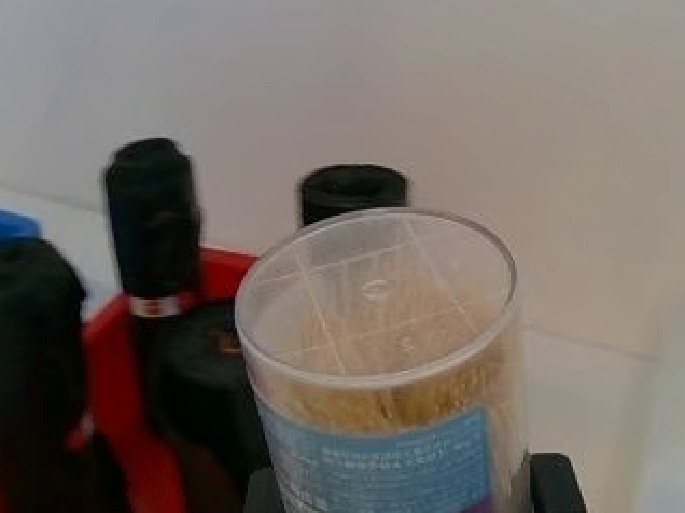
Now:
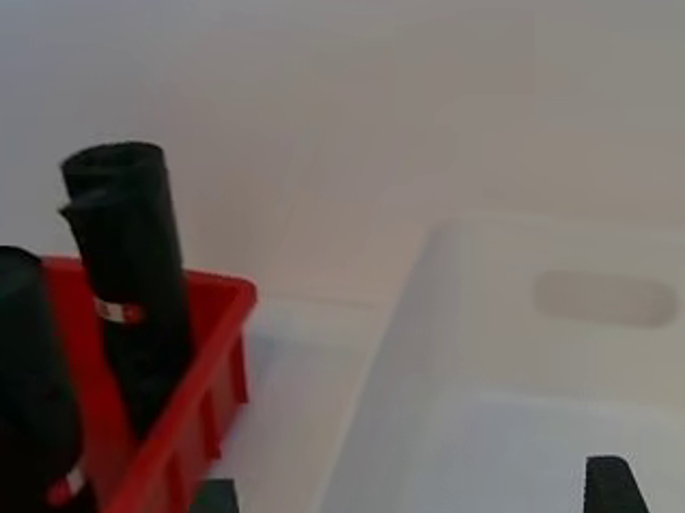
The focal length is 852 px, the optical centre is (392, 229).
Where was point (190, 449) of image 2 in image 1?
hidden
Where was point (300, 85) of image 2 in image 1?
[535, 97]
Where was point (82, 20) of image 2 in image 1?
[305, 0]
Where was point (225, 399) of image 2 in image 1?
hidden
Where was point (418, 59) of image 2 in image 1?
[679, 86]
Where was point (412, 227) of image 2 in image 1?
[633, 263]
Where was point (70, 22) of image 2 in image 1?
[291, 1]
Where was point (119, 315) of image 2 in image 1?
hidden
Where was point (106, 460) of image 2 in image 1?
hidden
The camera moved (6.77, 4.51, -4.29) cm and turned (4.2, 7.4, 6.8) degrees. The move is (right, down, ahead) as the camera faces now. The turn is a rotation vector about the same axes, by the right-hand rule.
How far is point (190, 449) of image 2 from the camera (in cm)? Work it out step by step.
In image 1: hidden, so can't triangulate
Depth by eye ~ 41.3 cm
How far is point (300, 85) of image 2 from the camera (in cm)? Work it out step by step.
In image 1: (535, 97)
Lens distortion: small
Corrected for the turn = (535, 97) rotated by (-4.2, -7.4, -6.8) degrees = (411, 152)
Parallax in x = 411 - 300 = 111 px
Pixels from centre = 411 - 392 = 19 px
Depth = (focal length * move right - pixels from centre * move ahead) / parallax = (852 * 6.77 - 19 * (-4.29)) / 111 = (5768.04 - (-81.51)) / 111 = 5849.55 / 111 = 52.7 cm
